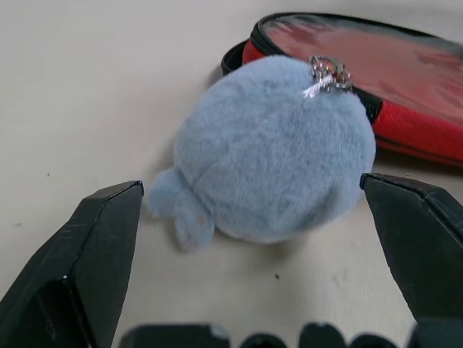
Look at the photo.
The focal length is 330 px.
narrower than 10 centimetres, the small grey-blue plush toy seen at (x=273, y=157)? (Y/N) Y.
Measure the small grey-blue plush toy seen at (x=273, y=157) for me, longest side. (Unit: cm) 9.1
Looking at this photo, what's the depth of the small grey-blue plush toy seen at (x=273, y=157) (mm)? 111
